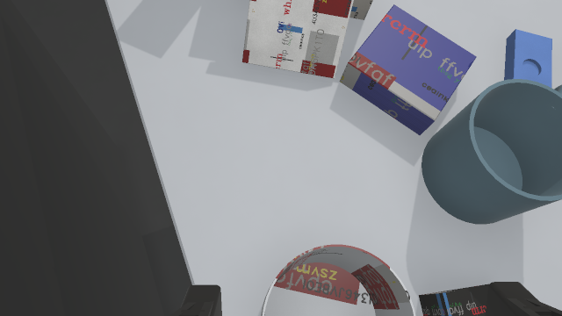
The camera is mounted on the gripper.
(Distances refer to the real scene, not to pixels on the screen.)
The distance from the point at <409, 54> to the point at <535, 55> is 13.0 cm.
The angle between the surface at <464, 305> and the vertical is 59°.
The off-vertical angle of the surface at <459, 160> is 0°.
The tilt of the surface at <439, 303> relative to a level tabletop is 90°.
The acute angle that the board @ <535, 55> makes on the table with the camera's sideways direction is 77°.
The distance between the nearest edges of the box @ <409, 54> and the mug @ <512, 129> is 0.9 cm.
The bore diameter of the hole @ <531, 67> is 1.8 cm.
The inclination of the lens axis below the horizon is 69°.
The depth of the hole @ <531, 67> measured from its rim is 0.4 cm.
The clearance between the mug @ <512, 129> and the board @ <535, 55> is 2.5 cm.
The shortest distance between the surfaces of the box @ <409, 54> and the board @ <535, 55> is 4.3 cm.
